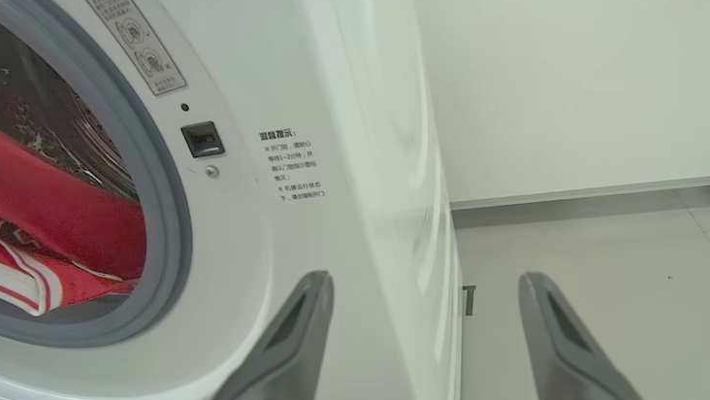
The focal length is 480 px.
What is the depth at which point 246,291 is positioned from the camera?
0.349 m

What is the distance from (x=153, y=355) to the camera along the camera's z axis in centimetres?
41.1

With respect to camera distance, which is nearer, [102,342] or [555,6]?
[102,342]

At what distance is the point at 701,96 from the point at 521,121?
300 mm

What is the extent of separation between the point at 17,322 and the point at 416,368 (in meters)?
0.337

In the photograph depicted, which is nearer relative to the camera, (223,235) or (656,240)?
(223,235)

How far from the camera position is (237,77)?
0.850ft

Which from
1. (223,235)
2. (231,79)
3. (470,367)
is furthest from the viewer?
(470,367)

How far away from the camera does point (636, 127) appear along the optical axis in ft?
2.617

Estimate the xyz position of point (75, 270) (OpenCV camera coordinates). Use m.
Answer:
(-0.201, 0.052, 0.358)

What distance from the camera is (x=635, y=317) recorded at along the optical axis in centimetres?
65.4

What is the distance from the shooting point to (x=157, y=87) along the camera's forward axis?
28.9cm

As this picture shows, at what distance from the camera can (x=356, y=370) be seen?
0.351 metres

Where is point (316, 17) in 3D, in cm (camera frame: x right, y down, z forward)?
(-1.8, -9.0, 24.8)

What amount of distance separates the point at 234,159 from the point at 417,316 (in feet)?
0.637

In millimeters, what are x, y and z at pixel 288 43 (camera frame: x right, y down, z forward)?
(-32, -77, 247)

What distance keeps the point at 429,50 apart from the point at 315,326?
0.786 meters

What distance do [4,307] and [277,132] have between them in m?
0.326

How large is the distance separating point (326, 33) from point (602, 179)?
30.18 inches

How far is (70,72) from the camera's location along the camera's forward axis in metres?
0.287

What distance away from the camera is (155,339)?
1.315 feet

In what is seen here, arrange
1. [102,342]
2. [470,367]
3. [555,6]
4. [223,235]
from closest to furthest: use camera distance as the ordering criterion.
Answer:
[223,235] < [102,342] < [470,367] < [555,6]

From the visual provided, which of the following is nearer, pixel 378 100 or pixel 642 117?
pixel 378 100
